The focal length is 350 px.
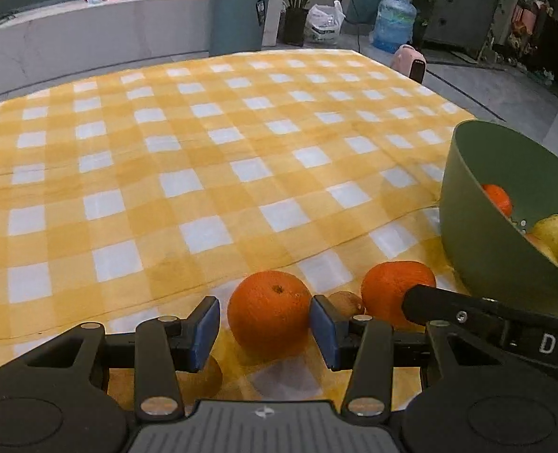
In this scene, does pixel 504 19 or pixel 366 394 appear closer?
pixel 366 394

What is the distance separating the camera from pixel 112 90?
367 millimetres

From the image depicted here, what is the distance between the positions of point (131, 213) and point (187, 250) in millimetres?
55

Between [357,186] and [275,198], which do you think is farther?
[357,186]

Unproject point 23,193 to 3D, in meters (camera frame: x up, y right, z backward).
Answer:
(0.026, -0.205, -0.229)

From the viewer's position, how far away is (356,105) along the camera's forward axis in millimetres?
426

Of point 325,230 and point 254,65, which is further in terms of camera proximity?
point 254,65

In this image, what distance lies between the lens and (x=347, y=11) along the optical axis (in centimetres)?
216.0

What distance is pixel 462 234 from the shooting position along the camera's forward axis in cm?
22.0

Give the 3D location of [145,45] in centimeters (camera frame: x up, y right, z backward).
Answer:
(84.3, -61.2, -139.3)

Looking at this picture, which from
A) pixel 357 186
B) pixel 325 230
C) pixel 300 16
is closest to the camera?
pixel 325 230

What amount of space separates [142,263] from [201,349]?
117 mm

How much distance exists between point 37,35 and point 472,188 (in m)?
1.61

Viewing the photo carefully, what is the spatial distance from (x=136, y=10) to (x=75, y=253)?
150.3cm

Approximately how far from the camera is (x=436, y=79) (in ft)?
6.48

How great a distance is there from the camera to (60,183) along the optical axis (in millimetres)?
247

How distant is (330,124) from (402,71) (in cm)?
138.4

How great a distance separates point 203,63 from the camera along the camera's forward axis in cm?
45.4

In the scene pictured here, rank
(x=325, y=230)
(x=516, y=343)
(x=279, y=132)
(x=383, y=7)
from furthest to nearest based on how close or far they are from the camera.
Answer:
1. (x=383, y=7)
2. (x=279, y=132)
3. (x=325, y=230)
4. (x=516, y=343)

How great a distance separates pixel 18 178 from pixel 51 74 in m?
1.39

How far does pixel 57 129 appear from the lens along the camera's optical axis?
296mm

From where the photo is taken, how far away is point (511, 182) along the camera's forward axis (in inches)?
12.08

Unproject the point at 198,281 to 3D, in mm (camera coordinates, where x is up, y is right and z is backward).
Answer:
(-34, -49, -211)
